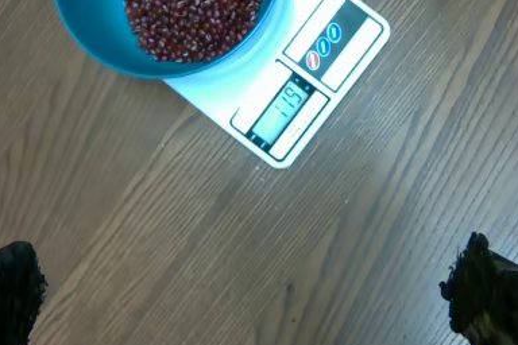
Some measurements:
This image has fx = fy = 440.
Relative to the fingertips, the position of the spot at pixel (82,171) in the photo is higher.
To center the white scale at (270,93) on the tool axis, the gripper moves 1.2 cm right and 7.4 cm down.
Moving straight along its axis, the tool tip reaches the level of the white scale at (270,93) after 26.3 cm.
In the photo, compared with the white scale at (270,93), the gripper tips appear lower.
